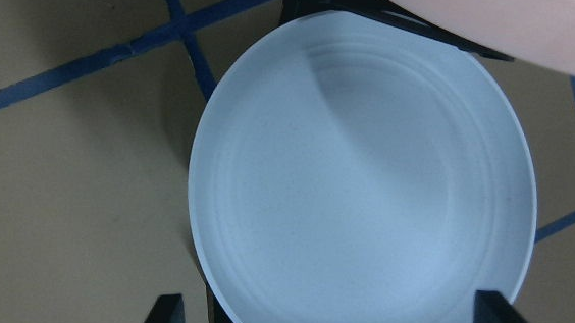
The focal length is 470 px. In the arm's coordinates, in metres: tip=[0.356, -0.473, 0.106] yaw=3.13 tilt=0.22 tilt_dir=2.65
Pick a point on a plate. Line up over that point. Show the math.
Plate: pixel (361, 178)
Spot straight below the gripper: (274, 202)
Gap right in the image ≈ 0.050 m
Gap up in the image ≈ 0.011 m
Image right, in the arm's axes = (cos(yaw), sin(yaw)) = (cos(3.13), sin(3.13)) = (-1.000, 0.012)
Image up, in the arm's axes = (-sin(yaw), cos(yaw)) = (-0.012, -1.000)
Move = gap right · image right + gap up · image up = 0.050 · (-1.000, 0.012) + 0.011 · (-0.012, -1.000) = (-0.050, -0.010) m
Target = tip + move = (0.356, -0.473) + (-0.050, -0.010) = (0.306, -0.483) m
Distance to move = √((-0.050)² + (-0.010)²) = 0.051 m
Lined up before moving (within 0.02 m)? 0.051 ≥ 0.02, so no
